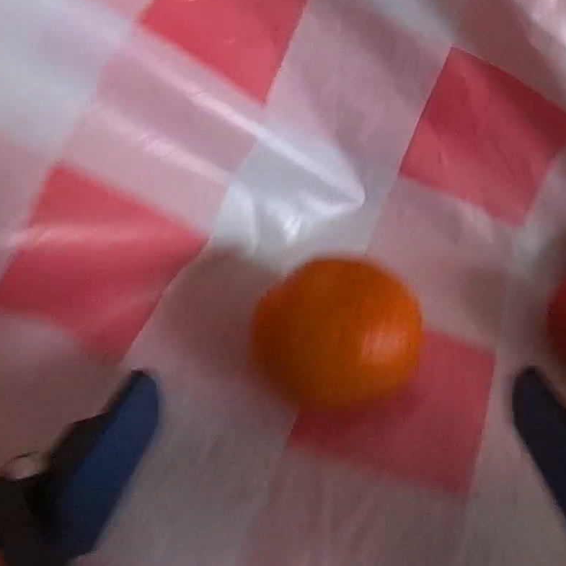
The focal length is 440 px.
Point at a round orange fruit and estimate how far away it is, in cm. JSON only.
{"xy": [337, 330], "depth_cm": 10.5}
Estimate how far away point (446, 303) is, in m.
0.157
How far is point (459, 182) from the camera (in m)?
0.169
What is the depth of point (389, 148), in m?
0.169
